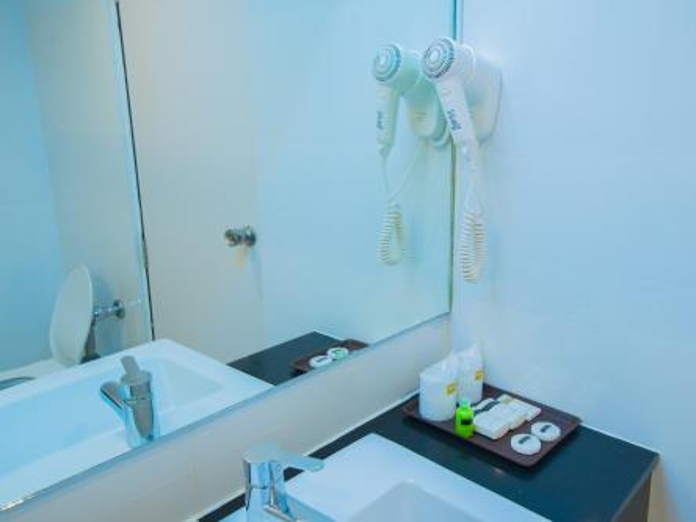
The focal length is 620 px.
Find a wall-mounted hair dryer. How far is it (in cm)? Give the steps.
Position in the image: (466, 129)
Edges: (460, 44), (475, 279)
Span in pixels = sqrt((475 - 460)^2 + (279 - 44)^2) = 235 px
True span ≈ 46.0 cm
Distance = focal length * true span / span in pixels = 620 * 46.0 / 235 = 121.4 cm
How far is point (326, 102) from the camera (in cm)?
141.6
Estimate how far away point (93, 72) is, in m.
1.129
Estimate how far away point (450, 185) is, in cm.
141.6
